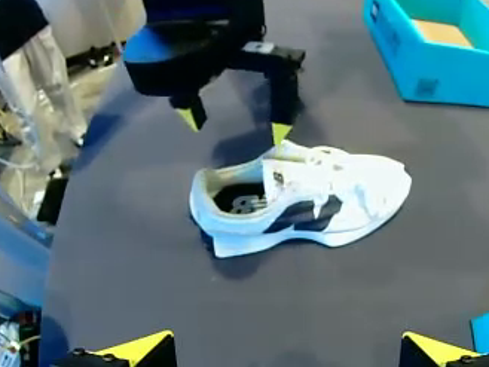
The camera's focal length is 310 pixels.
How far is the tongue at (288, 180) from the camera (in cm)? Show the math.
Real size ≈ 4.6 cm
Edge pixels: (263, 180), (303, 180)
Apparent size = 303 - 263 = 40 px
Distance = focal length * real size / apparent size = 310 * 4.6 / 40 = 35.6 cm
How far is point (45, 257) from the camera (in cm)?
68.7
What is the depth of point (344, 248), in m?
0.415
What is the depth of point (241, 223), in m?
0.350
